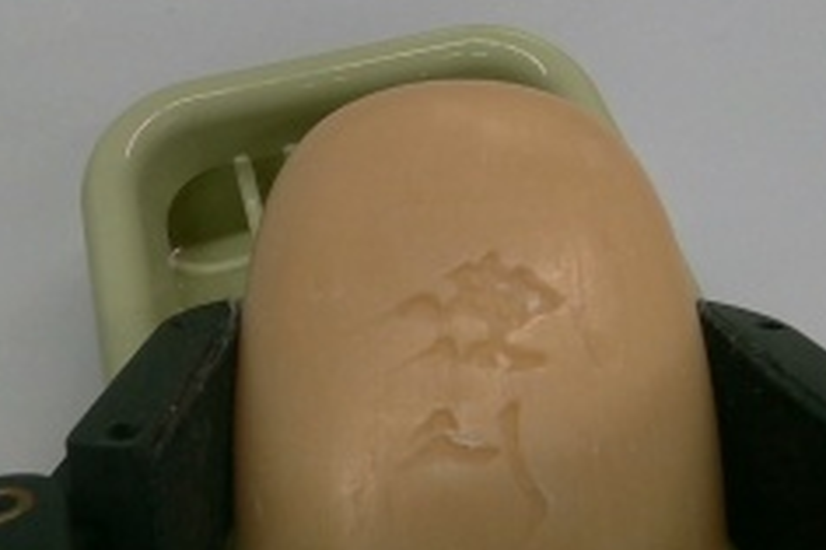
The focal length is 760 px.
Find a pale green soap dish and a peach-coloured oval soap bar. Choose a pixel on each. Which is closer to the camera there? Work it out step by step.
Pale green soap dish: at (190, 152), depth: about 12.5 cm
Peach-coloured oval soap bar: at (477, 485), depth: about 7.3 cm
Depths: 7.3 < 12.5
Closer: peach-coloured oval soap bar
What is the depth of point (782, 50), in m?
0.171
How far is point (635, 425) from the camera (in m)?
0.077
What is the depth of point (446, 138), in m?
0.088
